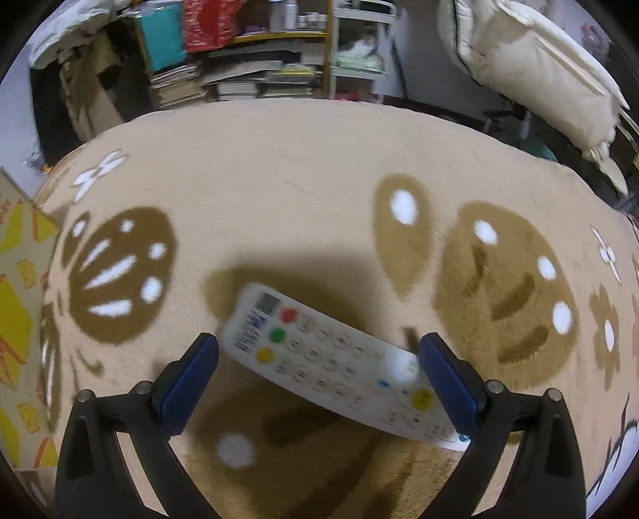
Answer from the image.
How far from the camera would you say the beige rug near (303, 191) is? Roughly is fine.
17 cm

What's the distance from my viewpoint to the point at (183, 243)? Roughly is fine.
15 cm

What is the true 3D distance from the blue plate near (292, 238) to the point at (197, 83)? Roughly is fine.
I can't tell, because I don't see any blue plate.

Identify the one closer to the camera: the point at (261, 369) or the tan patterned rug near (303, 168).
The point at (261, 369)

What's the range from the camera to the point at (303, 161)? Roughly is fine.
19 cm

